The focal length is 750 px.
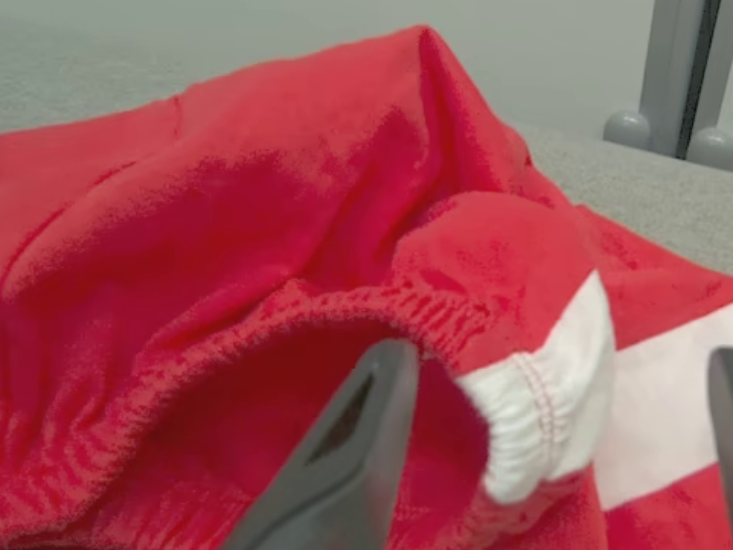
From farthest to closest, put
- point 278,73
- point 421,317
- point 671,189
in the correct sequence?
1. point 671,189
2. point 278,73
3. point 421,317

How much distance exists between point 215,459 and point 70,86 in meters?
0.270

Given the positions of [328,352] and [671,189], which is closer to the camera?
[328,352]

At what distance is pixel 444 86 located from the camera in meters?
0.180

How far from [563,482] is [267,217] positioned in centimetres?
7.7

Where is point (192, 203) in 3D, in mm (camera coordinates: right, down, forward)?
(-30, -13, 149)

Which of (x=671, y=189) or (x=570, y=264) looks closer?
(x=570, y=264)

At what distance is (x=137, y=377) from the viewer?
0.142 metres

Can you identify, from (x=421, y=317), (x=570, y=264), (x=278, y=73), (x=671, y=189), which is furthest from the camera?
(x=671, y=189)

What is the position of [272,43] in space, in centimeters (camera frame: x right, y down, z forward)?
(-8.1, -21.2, 74.5)

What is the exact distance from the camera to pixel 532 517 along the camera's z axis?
13.3cm

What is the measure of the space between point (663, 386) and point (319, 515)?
10.7 cm

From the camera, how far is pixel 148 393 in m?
0.134

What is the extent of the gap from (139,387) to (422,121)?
84 mm

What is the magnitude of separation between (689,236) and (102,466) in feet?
0.642

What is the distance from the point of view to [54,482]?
0.442 ft

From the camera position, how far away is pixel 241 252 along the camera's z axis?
0.156 meters

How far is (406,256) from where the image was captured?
0.511 ft

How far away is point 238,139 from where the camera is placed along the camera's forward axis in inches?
6.09

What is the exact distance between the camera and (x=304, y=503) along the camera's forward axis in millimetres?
80

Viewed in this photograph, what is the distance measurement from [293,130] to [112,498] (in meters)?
0.076

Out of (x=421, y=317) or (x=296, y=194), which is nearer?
(x=421, y=317)

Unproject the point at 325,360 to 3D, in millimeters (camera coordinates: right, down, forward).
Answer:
(-7, 15, 137)
